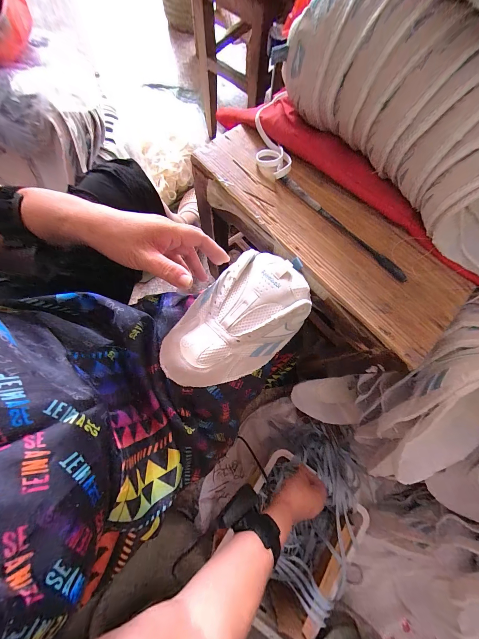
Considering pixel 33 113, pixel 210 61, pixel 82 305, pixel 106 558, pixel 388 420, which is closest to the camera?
pixel 106 558

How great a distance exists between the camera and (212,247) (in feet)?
1.013

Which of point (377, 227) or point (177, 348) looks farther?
point (377, 227)

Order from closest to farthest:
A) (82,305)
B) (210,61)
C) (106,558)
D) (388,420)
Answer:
(106,558), (82,305), (388,420), (210,61)

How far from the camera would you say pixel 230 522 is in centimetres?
38.2

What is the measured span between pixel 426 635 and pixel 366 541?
0.260 m

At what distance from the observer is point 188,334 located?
0.309 metres

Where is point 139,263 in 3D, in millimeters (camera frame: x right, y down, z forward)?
(-107, -59, 262)

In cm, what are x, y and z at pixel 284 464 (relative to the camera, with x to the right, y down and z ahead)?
(11.4, 36.5, 61.7)

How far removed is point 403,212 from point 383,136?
101 mm

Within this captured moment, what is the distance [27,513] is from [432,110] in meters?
0.490

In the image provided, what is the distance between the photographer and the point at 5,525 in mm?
133

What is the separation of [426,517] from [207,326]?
655 mm

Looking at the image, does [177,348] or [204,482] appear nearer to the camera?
[177,348]

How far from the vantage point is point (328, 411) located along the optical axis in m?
0.597

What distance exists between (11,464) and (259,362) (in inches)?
9.90

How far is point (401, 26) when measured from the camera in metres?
0.260

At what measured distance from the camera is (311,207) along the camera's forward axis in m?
0.351

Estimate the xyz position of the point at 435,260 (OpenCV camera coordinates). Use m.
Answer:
(0.268, -0.080, 0.336)

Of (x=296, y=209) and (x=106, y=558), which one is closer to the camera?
(x=106, y=558)

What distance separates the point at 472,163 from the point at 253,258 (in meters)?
0.250

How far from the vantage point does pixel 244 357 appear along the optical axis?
1.055ft

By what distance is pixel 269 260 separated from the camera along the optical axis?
316 millimetres
